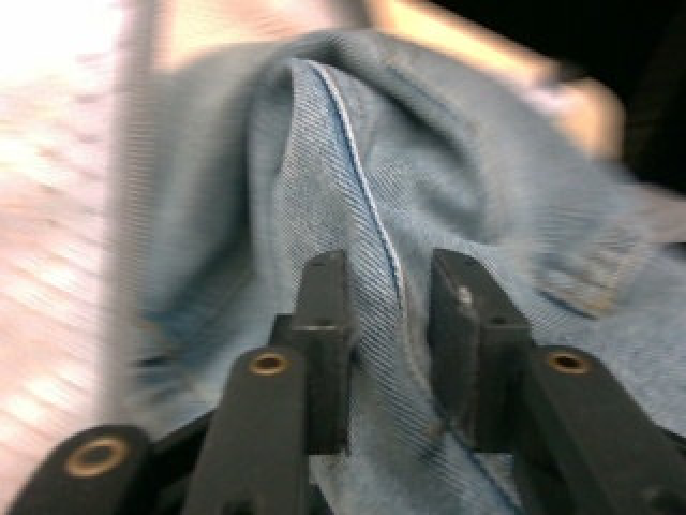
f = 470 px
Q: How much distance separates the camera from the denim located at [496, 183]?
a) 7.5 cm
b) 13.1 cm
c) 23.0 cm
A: b
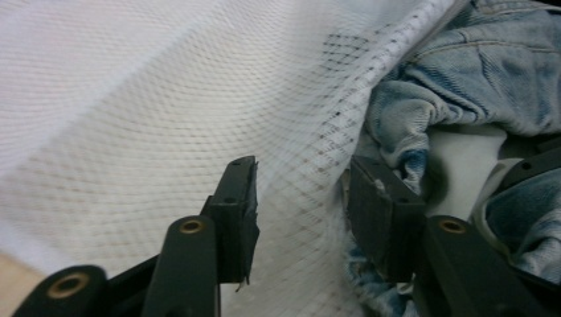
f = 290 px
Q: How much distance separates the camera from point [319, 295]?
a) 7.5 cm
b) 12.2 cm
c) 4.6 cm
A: b
